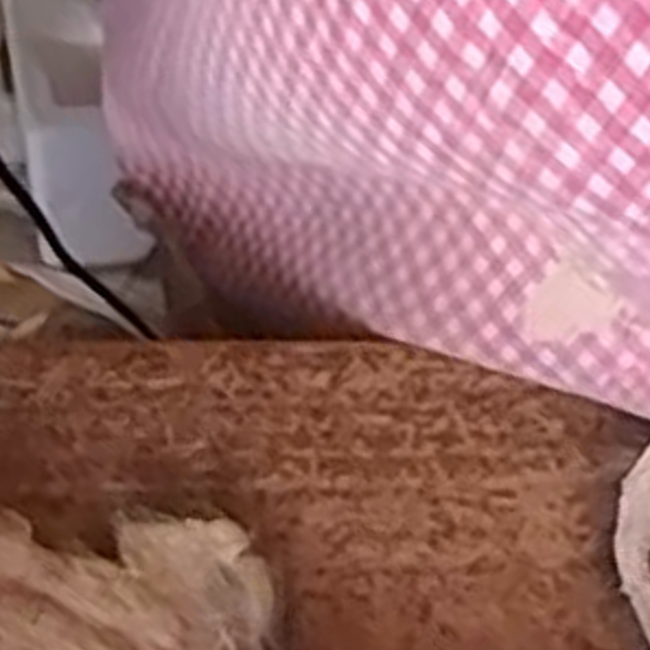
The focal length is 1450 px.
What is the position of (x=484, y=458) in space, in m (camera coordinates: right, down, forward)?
(0.030, 0.026, 0.277)

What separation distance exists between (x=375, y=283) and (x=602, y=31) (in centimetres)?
13.5

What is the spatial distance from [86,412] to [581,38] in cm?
14.5

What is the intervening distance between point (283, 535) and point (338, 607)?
0.018m

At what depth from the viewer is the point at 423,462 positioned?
277 mm

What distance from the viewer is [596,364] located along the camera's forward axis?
27.1 centimetres

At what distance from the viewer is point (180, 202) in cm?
36.8

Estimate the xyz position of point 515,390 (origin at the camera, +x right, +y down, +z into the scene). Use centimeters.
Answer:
(3.7, 1.3, 28.6)

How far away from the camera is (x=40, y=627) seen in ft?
0.801

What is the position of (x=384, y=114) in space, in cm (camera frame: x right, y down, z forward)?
(0.8, -2.8, 20.4)

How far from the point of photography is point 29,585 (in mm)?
250

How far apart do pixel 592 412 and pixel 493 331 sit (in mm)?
25

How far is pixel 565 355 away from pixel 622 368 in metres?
0.011

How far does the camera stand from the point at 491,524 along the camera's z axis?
0.270 meters

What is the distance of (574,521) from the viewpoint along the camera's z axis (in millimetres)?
269

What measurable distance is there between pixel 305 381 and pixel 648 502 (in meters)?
0.070

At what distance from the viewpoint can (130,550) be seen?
258mm

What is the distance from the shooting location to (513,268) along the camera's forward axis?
0.902 ft
